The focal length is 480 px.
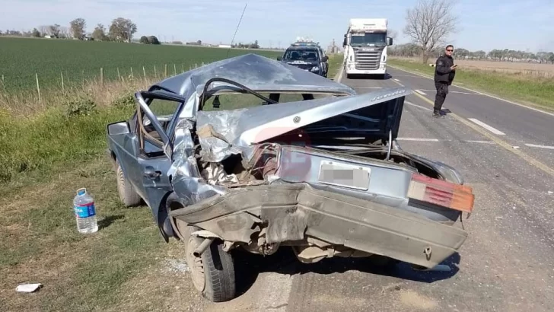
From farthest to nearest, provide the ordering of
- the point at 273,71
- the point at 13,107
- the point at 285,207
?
the point at 13,107 > the point at 273,71 > the point at 285,207

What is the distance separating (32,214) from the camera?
5.24 m

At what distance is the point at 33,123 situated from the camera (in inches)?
357

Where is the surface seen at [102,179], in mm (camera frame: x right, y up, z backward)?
(-2466, -328, -6707)

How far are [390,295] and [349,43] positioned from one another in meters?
27.5

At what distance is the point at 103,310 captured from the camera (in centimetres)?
332

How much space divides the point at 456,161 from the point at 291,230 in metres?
5.53

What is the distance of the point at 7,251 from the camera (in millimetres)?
4340

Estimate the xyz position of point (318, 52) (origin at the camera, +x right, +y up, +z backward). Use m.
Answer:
(1.94, 4.86, -22.25)

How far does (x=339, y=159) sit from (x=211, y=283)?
4.12ft

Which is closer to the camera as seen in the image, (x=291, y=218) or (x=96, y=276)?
(x=291, y=218)

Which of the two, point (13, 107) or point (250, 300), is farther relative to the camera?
point (13, 107)

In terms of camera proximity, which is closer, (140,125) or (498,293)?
(498,293)

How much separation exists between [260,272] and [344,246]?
114 centimetres

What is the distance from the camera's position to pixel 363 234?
9.89 feet

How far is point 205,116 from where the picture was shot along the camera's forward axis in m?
3.63

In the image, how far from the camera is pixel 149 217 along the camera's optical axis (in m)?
5.23

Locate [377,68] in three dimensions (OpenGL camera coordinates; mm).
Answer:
(6135, 5348, -28906)

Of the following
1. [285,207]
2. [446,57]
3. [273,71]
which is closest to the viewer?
[285,207]

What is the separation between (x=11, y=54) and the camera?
49.5 meters

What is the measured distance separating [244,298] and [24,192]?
3.90 metres

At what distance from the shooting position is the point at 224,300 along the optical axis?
11.4ft

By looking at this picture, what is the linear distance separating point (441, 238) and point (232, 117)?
1.72m
